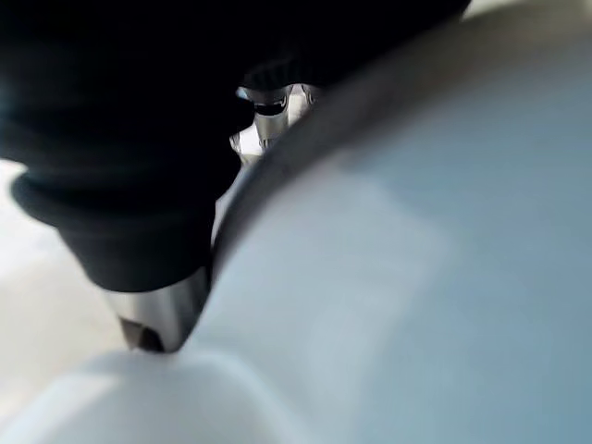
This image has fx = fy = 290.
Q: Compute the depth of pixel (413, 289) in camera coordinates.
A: ~6.7 cm
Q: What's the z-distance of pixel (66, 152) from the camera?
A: ~8.0 cm
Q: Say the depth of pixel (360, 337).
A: ~8.8 cm
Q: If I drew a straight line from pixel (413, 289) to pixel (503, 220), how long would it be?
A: ~3.8 cm
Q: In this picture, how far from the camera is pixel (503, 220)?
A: ~8.1 cm
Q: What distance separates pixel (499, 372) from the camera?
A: ~7.8 cm
